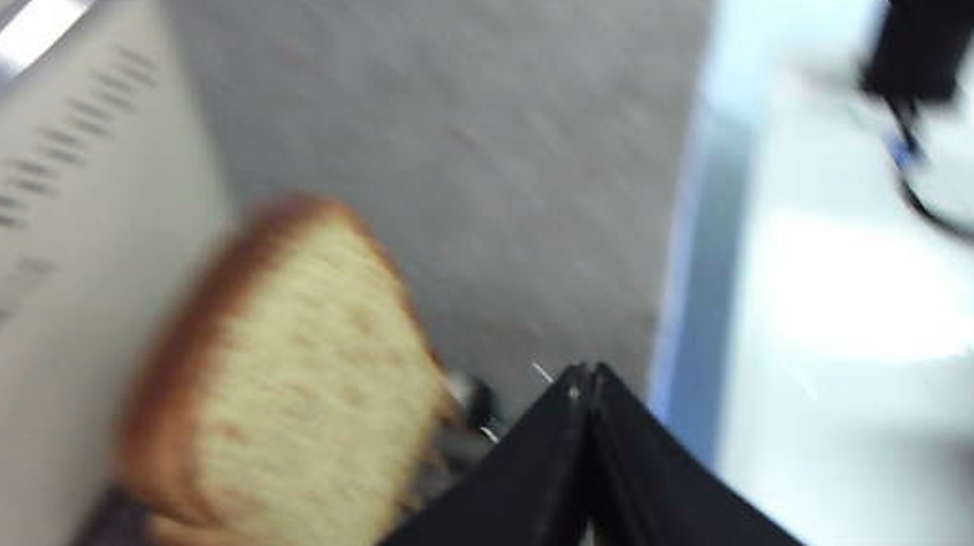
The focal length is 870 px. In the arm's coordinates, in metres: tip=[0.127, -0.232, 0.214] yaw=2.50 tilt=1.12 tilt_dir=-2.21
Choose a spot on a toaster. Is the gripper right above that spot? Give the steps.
Toaster: pixel (67, 235)
Going straight down, the gripper lands: below the picture
Gap right in the picture: about -0.159 m
Gap up in the picture: about 0.107 m
Picture right, in the arm's axes = (cos(yaw), sin(yaw)) = (cos(2.50), sin(2.50)) = (-0.801, 0.598)
Picture up, in the arm's axes = (-sin(yaw), cos(yaw)) = (-0.598, -0.801)
Move = gap right * picture right + gap up * picture up = -0.159 * (-0.801, 0.598) + 0.107 * (-0.598, -0.801) = (0.063, -0.181) m
Target = tip + move = (0.127, -0.232) + (0.063, -0.181) = (0.190, -0.413) m
Length of the move = sqrt(0.063^2 + (-0.181)^2) = 0.192 m
Lined up (within 0.02 m)? 0.192 >= 0.02, so no
